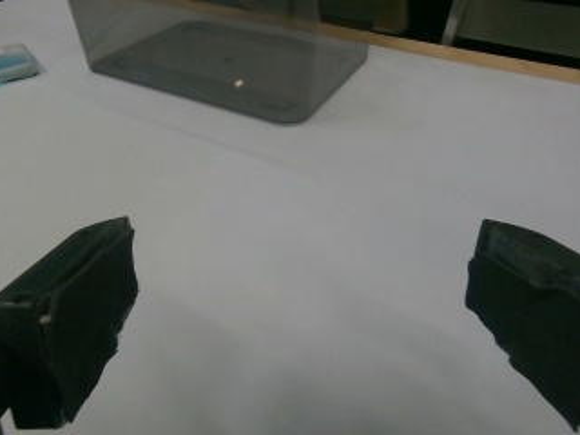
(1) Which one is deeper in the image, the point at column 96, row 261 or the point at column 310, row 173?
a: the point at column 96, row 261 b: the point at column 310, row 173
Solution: b
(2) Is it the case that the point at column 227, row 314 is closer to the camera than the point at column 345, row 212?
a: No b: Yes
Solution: b
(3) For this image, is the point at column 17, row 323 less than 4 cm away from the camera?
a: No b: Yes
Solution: a
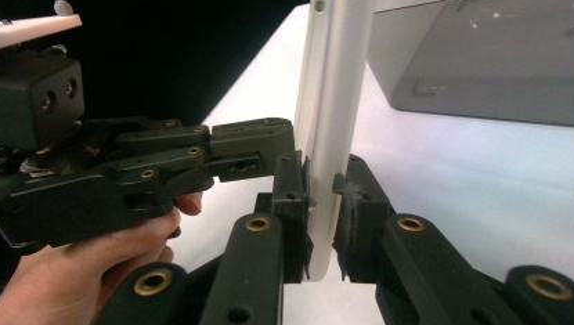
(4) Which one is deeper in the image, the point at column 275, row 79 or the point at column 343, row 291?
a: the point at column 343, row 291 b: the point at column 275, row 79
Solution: b
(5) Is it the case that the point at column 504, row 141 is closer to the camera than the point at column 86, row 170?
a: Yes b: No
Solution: b
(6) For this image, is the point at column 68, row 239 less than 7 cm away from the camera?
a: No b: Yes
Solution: a
